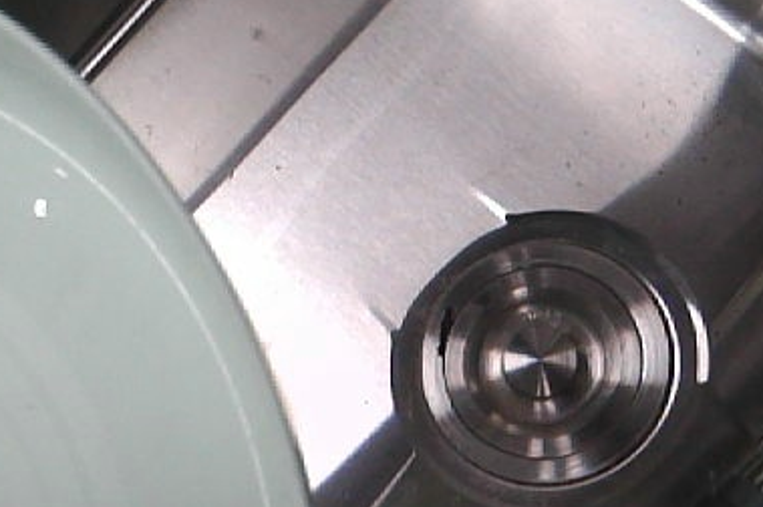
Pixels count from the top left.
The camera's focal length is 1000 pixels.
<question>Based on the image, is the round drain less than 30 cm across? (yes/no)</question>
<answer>yes</answer>
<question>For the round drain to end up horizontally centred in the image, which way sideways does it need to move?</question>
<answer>left</answer>
